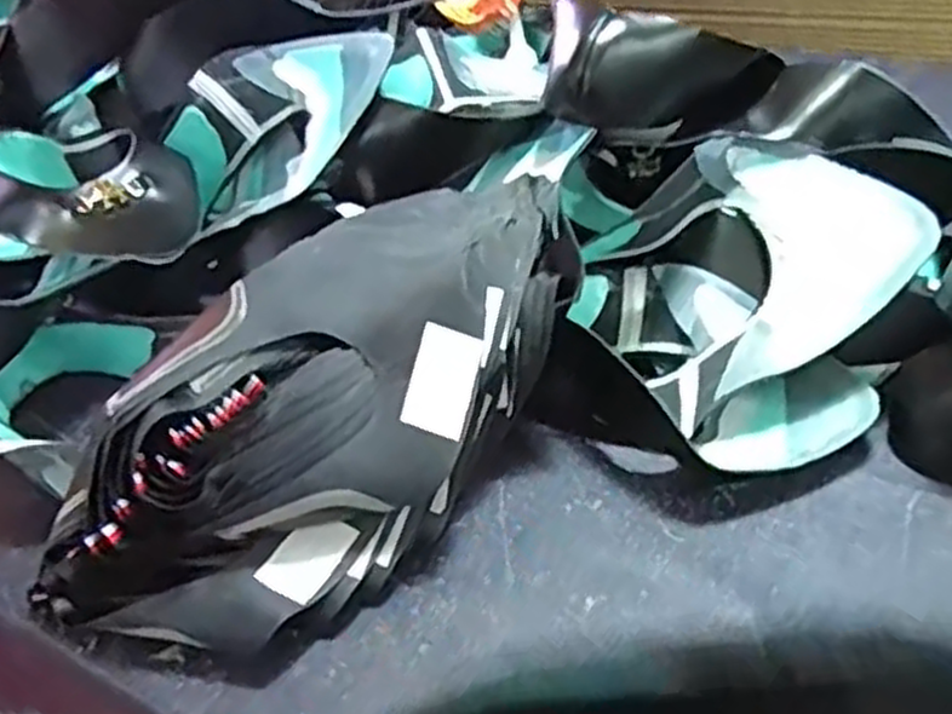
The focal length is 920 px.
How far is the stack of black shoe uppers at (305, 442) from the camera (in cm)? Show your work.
Endpoints: (66, 626), (558, 182)
Real size ≈ 36.7 cm
Apparent size = √((558 - 66)² + (626 - 182)²) = 663 px
Distance = focal length × real size / apparent size = 920 × 36.7 / 663 = 50.9 cm
